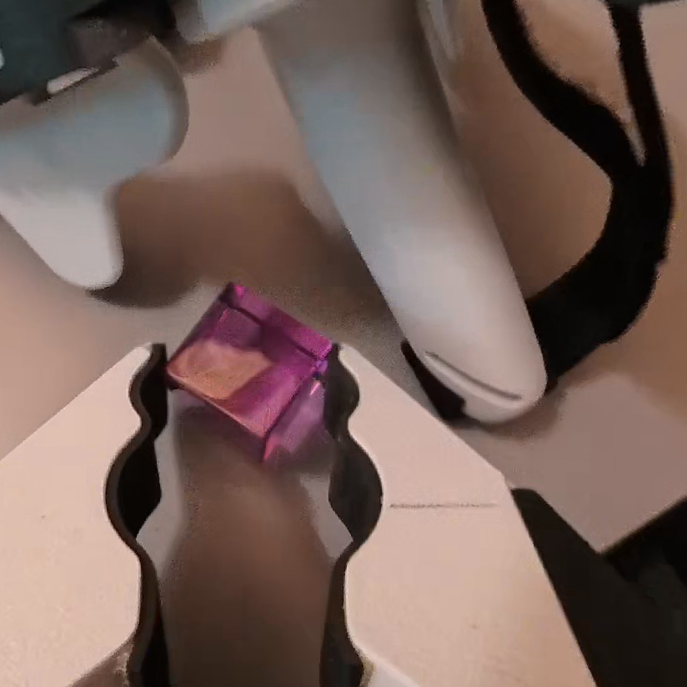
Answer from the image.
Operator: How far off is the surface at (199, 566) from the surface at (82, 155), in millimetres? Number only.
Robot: 90
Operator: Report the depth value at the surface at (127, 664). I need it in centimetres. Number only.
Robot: 6.5
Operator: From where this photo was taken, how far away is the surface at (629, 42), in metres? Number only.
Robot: 0.139
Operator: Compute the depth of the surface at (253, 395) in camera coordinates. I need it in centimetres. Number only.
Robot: 13.6
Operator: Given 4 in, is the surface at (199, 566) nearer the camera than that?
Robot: nope
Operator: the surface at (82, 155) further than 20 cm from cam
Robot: nope
